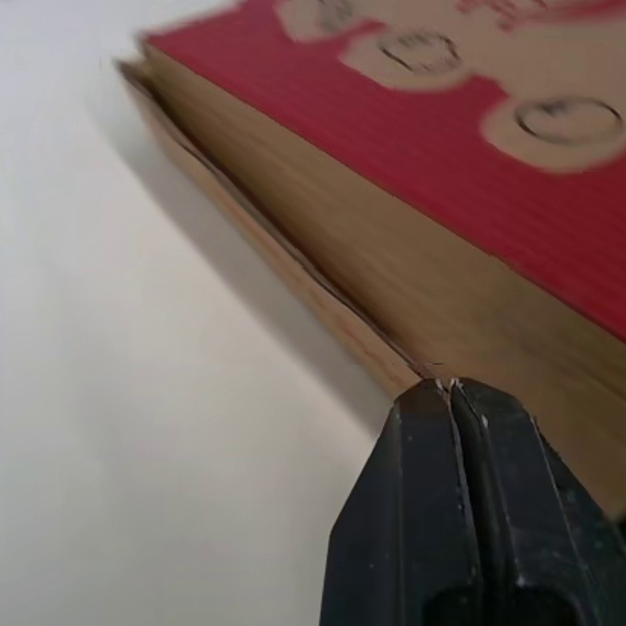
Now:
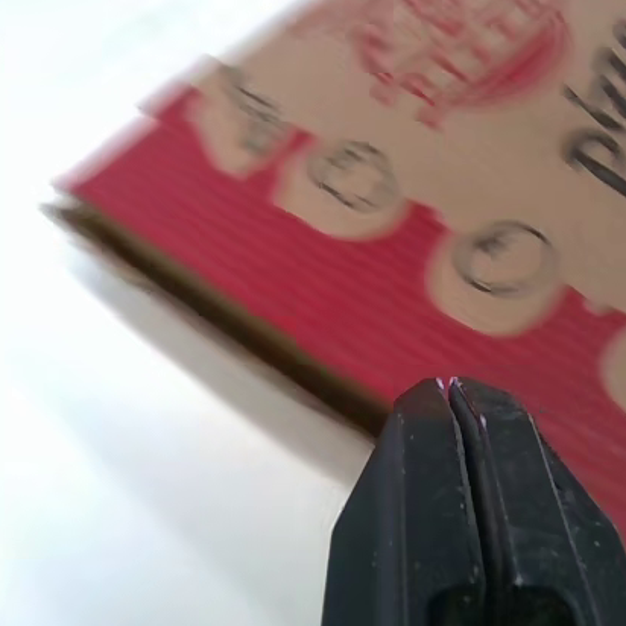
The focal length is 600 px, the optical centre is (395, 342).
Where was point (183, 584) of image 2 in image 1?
[173, 435]
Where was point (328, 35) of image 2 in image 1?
out of view
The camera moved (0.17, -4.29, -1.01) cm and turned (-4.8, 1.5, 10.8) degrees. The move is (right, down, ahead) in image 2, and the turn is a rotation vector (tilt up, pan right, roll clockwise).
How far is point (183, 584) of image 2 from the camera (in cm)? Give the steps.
Match in image 1: (173, 435)
Lens distortion: small
Without the rotation = (173, 435) rotated by (4.8, -1.5, -10.8) degrees = (175, 426)
Shift in y = 426 - 584 = -158 px
Pixels from centre = 426 - 342 = 84 px
Depth = (focal length * move down - pixels from centre * move ahead) / shift = (600 * (-4.29) - 84 * (-1.01)) / (-158) = (-2574 - (-84.84)) / (-158) = -2489.16 / (-158) = 15.8 cm
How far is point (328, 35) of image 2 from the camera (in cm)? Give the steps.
Match in image 1: out of view, so can't triangulate
Estimated depth ≈ 20.0 cm
